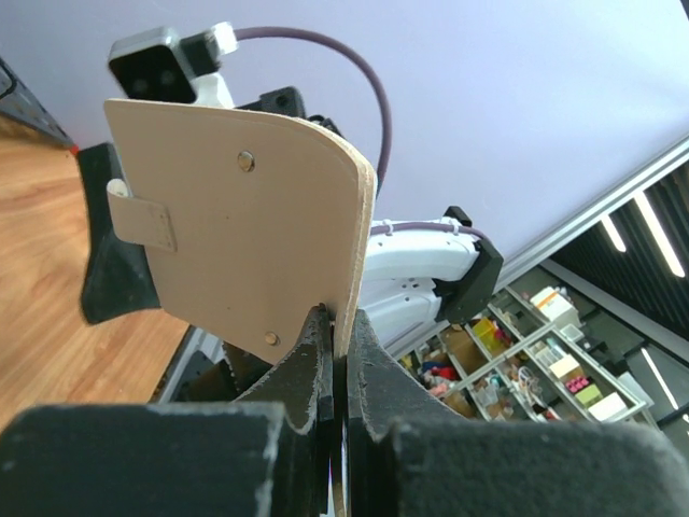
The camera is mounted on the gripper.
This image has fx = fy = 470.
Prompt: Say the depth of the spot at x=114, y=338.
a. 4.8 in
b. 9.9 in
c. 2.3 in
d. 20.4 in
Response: d

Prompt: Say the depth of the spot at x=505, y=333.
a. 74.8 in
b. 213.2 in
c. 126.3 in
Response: b

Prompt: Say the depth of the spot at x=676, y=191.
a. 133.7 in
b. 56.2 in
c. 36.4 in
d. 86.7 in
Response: a

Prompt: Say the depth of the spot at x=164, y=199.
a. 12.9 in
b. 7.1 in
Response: b

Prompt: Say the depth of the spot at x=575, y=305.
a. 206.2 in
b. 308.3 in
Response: a

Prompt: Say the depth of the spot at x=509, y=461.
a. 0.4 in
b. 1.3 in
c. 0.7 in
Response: b

